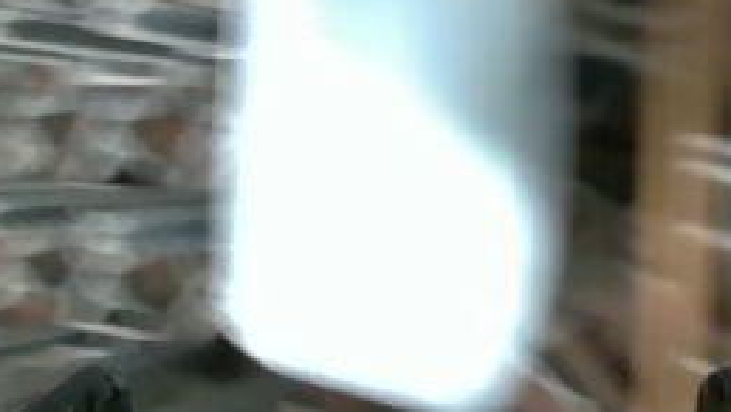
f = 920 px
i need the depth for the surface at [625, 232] Approx. 9.2 inches.
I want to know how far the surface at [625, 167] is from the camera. Approx. 9.2 inches.
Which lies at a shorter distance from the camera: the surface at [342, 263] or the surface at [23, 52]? The surface at [342, 263].
